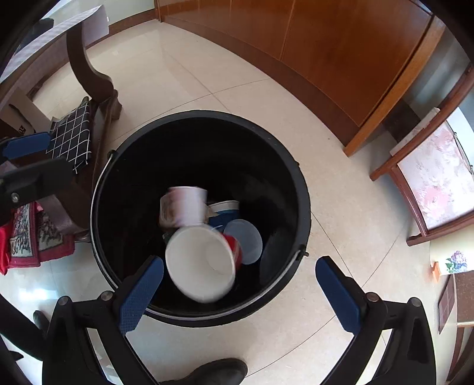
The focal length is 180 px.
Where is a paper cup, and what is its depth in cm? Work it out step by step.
Pixel: (242, 230)
Edges: (233, 220), (257, 259)
Span in the image = √((257 - 233)² + (259 - 220)²) = 46 px
Actual span ≈ 6.8 cm
Depth = focal length × actual span / span in the image = 180 × 6.8 / 46 = 26.6 cm
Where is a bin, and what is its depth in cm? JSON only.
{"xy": [221, 152], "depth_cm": 26.5}
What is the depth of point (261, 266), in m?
0.242
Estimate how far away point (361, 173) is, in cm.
49.4
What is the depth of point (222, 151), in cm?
26.1
